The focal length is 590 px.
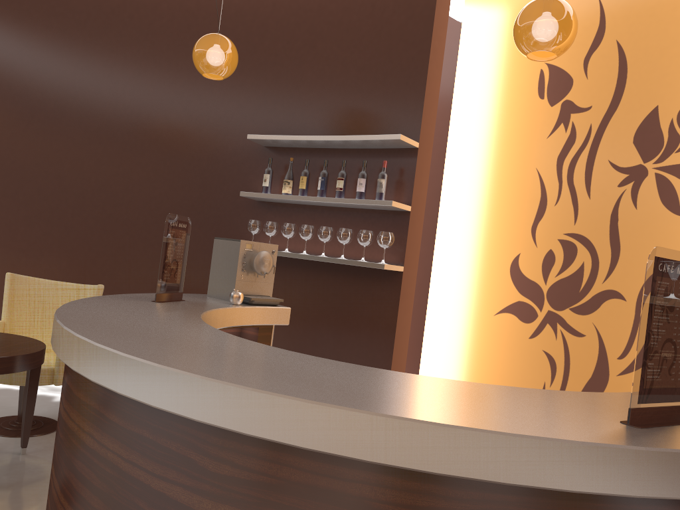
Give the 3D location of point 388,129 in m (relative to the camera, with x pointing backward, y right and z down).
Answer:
(-4.25, 0.35, -0.90)

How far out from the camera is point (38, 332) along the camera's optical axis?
4325mm

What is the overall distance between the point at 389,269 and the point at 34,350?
219cm

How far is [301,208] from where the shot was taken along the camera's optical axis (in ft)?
15.1

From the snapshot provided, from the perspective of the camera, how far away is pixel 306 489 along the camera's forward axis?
1243 mm

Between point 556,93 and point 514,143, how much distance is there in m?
0.45

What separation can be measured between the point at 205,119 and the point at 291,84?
0.83m

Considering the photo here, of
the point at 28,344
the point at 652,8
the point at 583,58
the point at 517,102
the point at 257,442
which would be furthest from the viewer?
the point at 517,102

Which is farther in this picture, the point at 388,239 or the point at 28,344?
the point at 388,239

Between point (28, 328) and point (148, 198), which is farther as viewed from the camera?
point (148, 198)

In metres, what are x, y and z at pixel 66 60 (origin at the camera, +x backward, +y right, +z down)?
(-5.25, -2.44, -1.74)

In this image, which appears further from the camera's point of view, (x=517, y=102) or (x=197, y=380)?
(x=517, y=102)

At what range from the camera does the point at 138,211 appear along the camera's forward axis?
16.7 feet

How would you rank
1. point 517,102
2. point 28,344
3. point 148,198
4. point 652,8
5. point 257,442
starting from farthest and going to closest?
1. point 148,198
2. point 517,102
3. point 652,8
4. point 28,344
5. point 257,442

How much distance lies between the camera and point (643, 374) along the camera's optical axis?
1357 millimetres

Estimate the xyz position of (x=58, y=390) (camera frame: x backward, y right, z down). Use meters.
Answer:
(-5.04, -2.41, 1.16)

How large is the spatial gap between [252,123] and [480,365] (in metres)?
2.64

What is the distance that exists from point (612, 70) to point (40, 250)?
4820 mm

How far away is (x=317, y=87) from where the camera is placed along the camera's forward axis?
15.1 feet

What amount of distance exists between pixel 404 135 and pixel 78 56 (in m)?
3.12

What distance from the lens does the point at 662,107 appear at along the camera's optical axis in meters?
3.70

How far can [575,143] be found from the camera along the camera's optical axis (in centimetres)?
409

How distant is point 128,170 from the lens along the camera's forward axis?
5.14 metres
